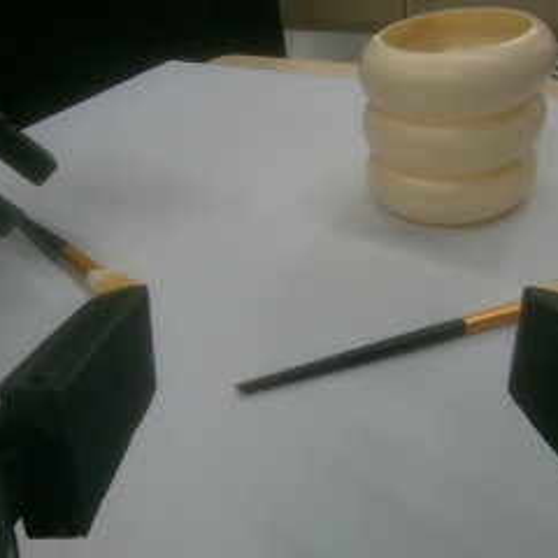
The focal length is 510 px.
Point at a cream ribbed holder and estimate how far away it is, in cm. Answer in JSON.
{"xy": [454, 66], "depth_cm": 24.2}
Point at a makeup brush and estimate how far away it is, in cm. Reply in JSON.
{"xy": [496, 317], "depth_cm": 23.5}
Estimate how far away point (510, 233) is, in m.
0.29
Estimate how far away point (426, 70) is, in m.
0.25
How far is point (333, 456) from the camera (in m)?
0.20
